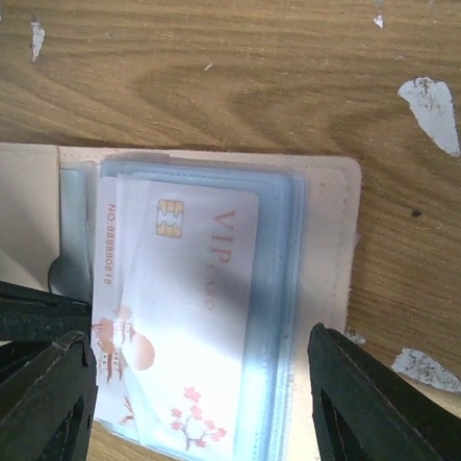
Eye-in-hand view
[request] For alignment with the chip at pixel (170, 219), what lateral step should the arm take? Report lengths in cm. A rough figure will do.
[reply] left: 1 cm
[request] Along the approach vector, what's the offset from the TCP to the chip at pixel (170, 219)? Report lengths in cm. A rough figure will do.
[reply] 4 cm
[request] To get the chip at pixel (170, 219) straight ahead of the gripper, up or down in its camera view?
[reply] up
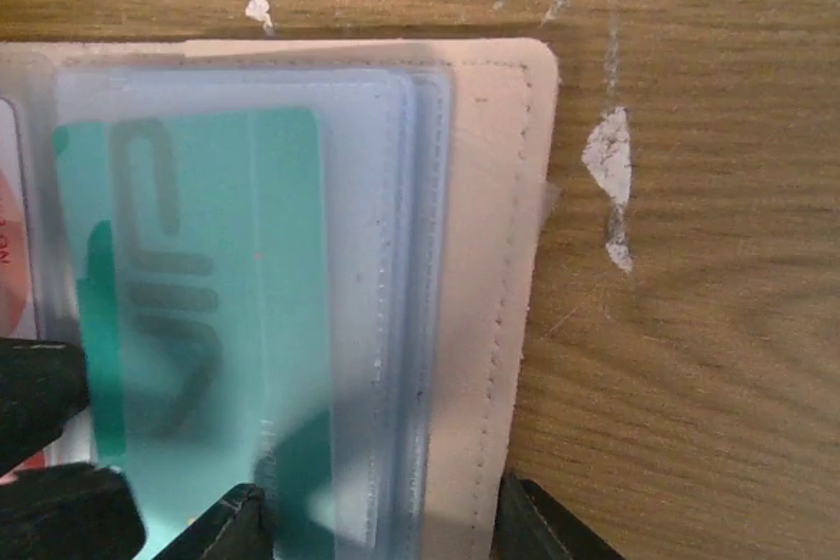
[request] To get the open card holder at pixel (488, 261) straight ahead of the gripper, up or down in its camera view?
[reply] up
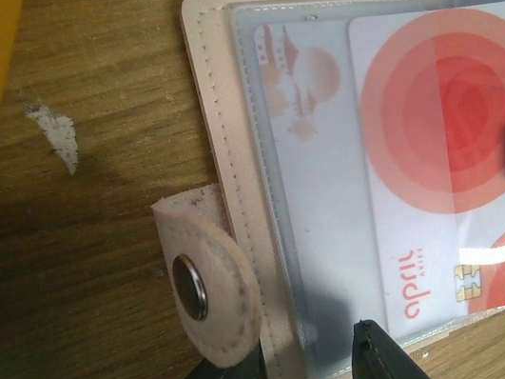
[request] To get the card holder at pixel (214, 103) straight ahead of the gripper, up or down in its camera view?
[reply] up
